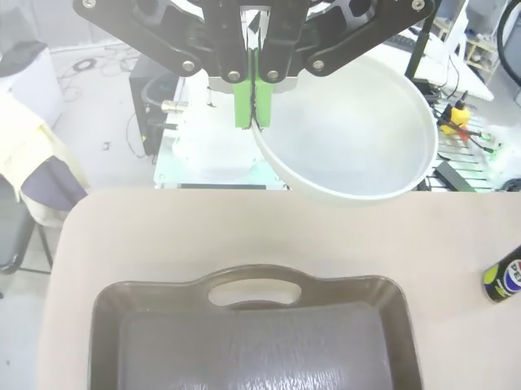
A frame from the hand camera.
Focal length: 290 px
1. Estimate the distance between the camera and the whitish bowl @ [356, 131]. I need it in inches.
Approximately 6.9 inches.
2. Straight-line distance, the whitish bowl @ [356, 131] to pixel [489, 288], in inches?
Approximately 11.7 inches.
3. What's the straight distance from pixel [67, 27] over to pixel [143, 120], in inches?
Approximately 72.3 inches.
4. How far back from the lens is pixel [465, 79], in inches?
Approximately 33.6 inches.
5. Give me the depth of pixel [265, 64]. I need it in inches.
Approximately 4.0 inches.
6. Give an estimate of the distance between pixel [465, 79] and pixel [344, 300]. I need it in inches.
Approximately 40.8 inches.
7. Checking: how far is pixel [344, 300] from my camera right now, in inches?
Approximately 10.6 inches.
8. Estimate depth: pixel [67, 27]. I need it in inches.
Approximately 82.6 inches.
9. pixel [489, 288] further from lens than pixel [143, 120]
No.
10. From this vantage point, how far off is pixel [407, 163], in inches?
Approximately 6.1 inches.
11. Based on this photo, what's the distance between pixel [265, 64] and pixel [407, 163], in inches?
Approximately 4.1 inches.
